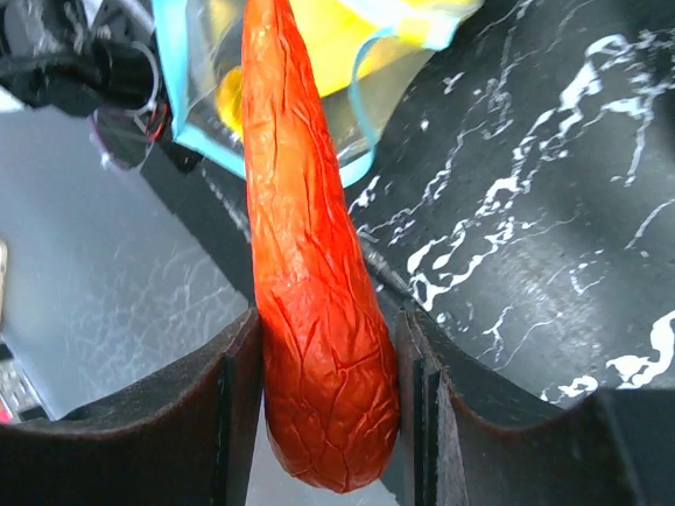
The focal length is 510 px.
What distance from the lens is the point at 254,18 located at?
0.15 m

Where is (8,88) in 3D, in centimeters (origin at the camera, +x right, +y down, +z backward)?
(-24.4, -12.3, -38.6)

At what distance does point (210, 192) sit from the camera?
47.8 centimetres

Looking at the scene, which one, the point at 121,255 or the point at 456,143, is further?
the point at 121,255

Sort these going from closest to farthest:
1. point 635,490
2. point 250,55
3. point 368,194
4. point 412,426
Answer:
1. point 635,490
2. point 412,426
3. point 250,55
4. point 368,194

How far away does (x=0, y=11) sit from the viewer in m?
0.38

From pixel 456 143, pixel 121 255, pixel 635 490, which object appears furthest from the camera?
pixel 121 255

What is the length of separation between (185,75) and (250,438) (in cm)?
20.2

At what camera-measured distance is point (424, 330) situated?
0.387ft

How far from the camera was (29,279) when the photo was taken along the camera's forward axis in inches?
26.18

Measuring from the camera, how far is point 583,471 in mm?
40

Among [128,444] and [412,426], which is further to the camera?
[412,426]

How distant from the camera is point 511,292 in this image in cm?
34.5

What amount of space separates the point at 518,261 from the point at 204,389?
0.29m

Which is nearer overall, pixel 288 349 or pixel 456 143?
pixel 288 349

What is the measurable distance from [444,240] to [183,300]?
0.931 ft

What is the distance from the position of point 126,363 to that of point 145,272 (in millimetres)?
117

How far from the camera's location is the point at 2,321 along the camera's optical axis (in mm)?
713

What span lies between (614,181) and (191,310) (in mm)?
393

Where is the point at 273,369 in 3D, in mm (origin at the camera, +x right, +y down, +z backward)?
(-17, 30, -132)

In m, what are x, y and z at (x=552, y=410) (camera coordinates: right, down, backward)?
(0.033, 0.024, -0.076)

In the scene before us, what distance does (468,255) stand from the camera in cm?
35.8

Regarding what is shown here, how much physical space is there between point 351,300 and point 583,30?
271 mm
